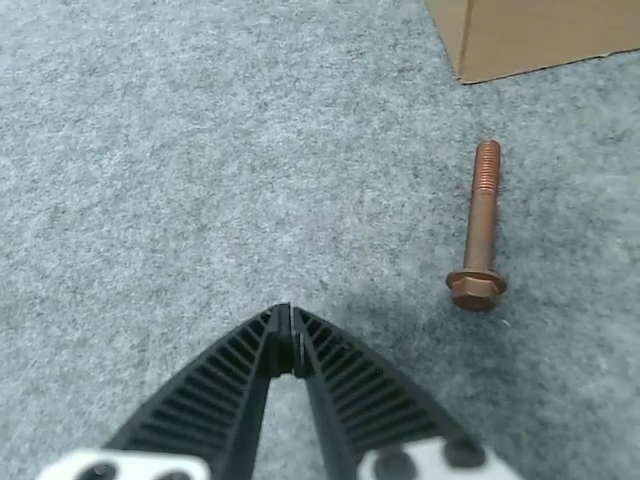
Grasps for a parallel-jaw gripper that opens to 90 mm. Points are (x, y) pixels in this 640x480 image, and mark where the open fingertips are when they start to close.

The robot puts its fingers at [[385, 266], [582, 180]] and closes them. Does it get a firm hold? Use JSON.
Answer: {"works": false, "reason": "slips"}

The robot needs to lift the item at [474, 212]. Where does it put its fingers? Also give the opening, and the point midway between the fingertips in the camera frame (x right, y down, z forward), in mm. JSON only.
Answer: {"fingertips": [[437, 212], [528, 231]], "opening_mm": 35, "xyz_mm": [65, -8, 181]}

